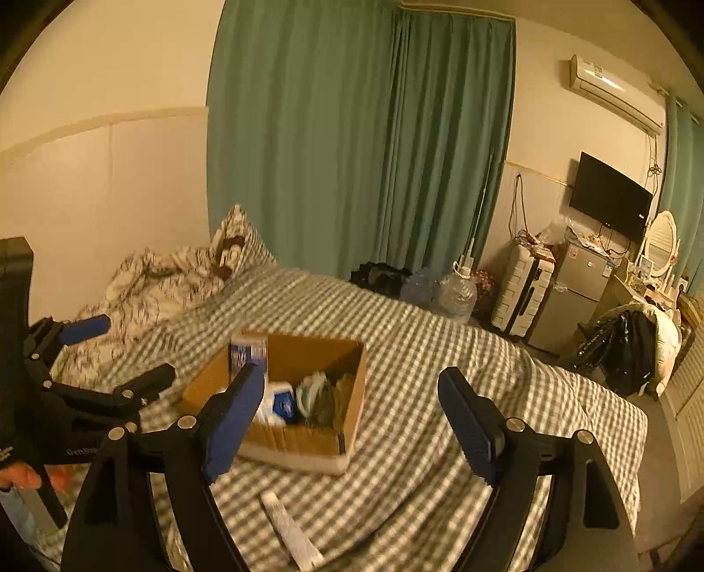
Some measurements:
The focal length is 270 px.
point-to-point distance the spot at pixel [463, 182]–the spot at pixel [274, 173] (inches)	59.1
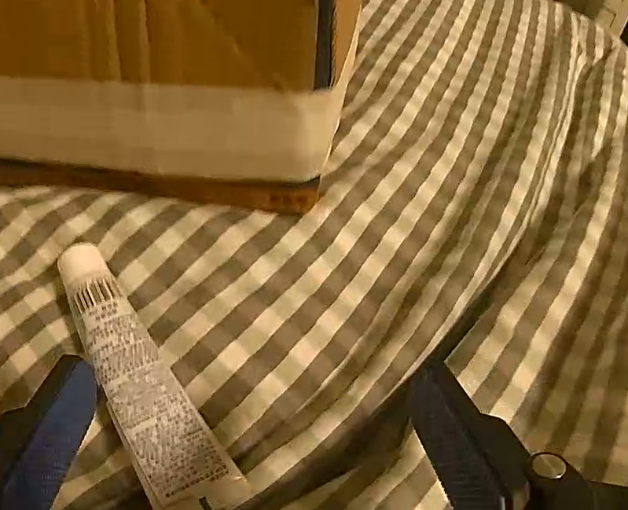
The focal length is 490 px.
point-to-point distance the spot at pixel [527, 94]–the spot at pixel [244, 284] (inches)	10.3
